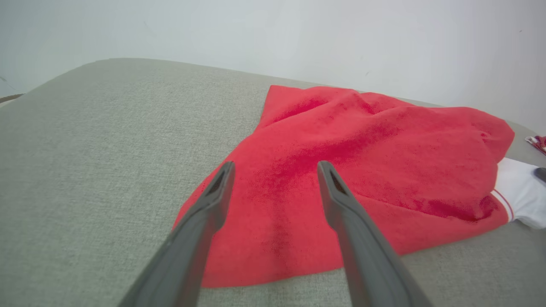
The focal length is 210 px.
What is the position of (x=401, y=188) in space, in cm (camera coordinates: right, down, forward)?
(11.3, 3.5, 17.8)

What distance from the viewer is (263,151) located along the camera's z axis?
6.84 inches

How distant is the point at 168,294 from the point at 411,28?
2.215ft

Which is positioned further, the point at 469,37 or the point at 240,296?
the point at 469,37

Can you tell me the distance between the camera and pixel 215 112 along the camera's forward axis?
241 mm

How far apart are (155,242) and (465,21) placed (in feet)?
2.52

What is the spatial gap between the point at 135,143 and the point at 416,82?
2.281 ft

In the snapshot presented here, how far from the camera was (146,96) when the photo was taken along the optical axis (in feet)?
0.82

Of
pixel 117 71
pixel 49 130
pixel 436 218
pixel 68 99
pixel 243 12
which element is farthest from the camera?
pixel 243 12

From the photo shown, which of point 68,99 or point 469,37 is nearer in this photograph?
point 68,99

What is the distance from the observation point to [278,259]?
13.5 centimetres

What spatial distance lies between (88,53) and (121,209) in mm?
579

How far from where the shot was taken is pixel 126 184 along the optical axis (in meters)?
0.16

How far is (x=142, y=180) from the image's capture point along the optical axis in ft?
0.53

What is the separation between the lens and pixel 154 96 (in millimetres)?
253

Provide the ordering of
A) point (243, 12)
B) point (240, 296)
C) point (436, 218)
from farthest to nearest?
1. point (243, 12)
2. point (436, 218)
3. point (240, 296)

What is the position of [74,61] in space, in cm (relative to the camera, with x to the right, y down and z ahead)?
(-50.6, -22.3, 51.2)

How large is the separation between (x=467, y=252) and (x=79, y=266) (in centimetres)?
27.8

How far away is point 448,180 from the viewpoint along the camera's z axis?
0.597 ft

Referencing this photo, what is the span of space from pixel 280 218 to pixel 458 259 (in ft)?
0.48

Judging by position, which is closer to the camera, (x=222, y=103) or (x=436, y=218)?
(x=436, y=218)

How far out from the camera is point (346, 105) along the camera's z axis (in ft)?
0.73

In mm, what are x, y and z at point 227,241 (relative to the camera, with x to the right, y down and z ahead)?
(-29, 61, 136)
